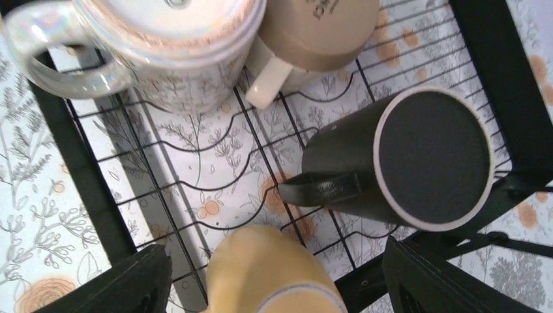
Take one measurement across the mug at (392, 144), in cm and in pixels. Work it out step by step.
True size ≈ 7.4 cm
Edges: (378, 219), (403, 91)
Size in pixels = √((403 - 378)² + (219 - 91)²) = 130 px
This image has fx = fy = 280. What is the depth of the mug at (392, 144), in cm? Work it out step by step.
Depth = focal length × true size / size in pixels = 280 × 7.4 / 130 = 15.9 cm
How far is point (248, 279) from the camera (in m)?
0.154
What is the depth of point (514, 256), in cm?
34.7
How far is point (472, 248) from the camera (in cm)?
21.2
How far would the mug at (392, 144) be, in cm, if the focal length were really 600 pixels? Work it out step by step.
Depth = focal length × true size / size in pixels = 600 × 7.4 / 130 = 34.2 cm
